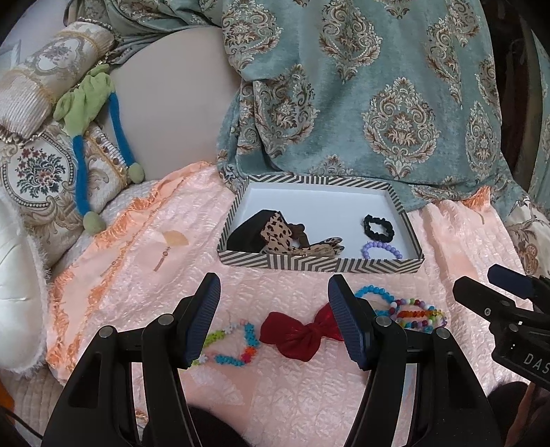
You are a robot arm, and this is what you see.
Prompt: Distance from camera: which is greater, the spot at pixel (415,347) or the spot at pixel (326,53)?
Response: The spot at pixel (326,53).

Prompt: Camera distance of the spot at pixel (230,252)? [inches]
Response: 12.3 inches.

Prompt: Work out which of the spot at pixel (294,391) and the spot at pixel (264,39) is closer to the camera.
Response: The spot at pixel (294,391).

Prompt: The spot at pixel (109,279) — depth? [inches]
Response: 12.1 inches.

Prompt: Guess how far the spot at pixel (344,206) is from the lens. [inches]
Response: 17.2 inches.

